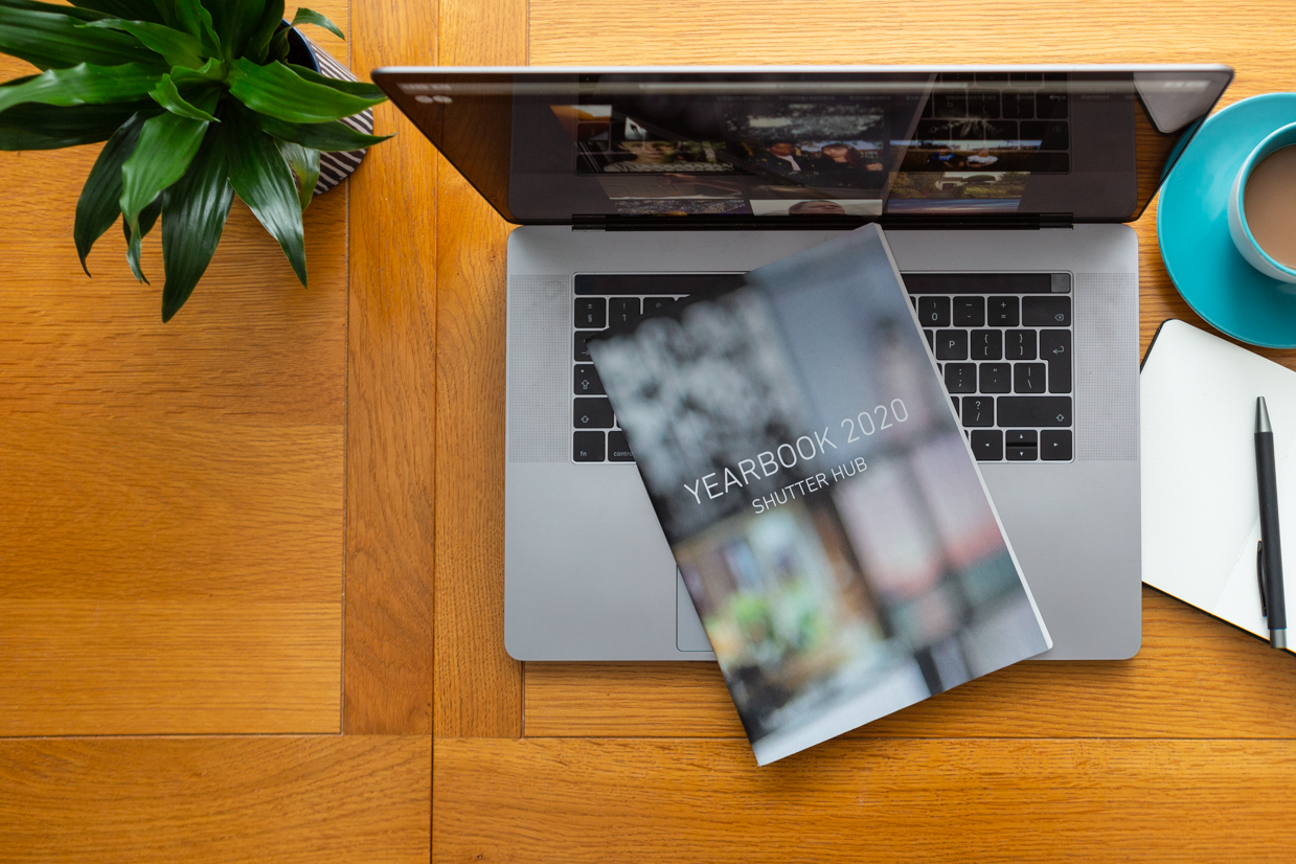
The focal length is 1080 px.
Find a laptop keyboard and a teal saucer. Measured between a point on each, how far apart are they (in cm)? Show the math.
Laptop keyboard: pixel (962, 339), depth: about 59.7 cm
Teal saucer: pixel (1222, 258), depth: about 60.1 cm
Offset across the image: about 15.2 cm
Depth offset = 60.1 - 59.7 = 0.4 cm
Straight-line distance = sqrt(offset across the image^2 + depth offset^2) = sqrt(15.2^2 + 0.4^2) = 15.2 cm
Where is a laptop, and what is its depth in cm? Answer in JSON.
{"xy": [787, 189], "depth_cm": 56.2}
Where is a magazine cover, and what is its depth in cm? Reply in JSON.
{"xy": [817, 493], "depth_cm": 59.4}
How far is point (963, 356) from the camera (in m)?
0.597
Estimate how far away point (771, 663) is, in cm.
59.0
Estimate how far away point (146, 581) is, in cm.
62.5
